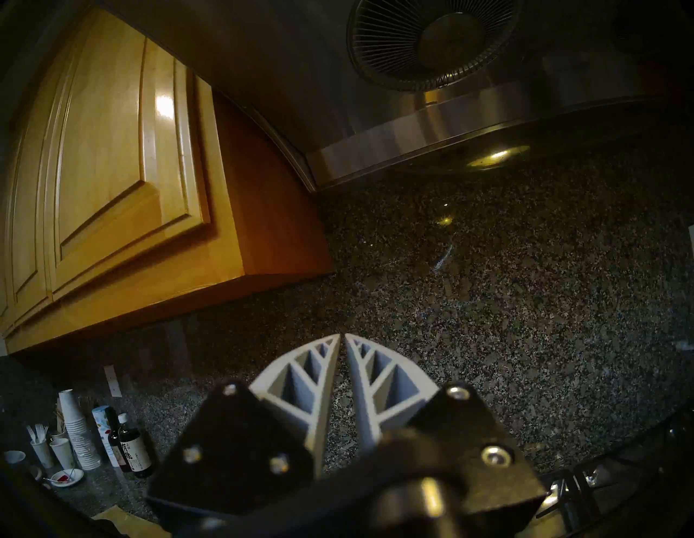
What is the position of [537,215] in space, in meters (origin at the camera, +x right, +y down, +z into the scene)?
(0.332, -0.087, 0.412)

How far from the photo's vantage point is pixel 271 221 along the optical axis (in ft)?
1.082

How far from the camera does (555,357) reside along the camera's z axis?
0.401m

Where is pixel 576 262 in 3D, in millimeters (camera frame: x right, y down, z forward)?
(396, -8, 392)

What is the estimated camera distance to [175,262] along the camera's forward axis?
28.1 cm

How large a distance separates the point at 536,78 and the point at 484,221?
0.794 ft

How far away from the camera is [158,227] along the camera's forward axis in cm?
26.0

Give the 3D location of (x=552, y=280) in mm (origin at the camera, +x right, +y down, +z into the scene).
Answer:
(353, 22, 405)

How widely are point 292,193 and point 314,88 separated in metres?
0.158

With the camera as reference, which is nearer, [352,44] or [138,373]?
[352,44]

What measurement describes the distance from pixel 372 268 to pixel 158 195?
1.162 feet

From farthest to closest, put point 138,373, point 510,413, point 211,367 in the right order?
1. point 138,373
2. point 211,367
3. point 510,413

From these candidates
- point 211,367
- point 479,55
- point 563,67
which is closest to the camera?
point 479,55

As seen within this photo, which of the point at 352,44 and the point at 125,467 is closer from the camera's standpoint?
the point at 352,44

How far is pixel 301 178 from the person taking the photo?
0.452 m

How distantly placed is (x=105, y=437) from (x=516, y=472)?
117.3 centimetres

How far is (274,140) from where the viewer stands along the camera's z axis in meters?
0.379

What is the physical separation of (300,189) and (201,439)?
1.439ft

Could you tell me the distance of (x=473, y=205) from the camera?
444 millimetres

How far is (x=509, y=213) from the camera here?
0.426 meters

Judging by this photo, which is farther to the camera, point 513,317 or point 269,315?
point 269,315

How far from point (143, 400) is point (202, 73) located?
89.8 cm

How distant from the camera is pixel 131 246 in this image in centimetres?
28.0
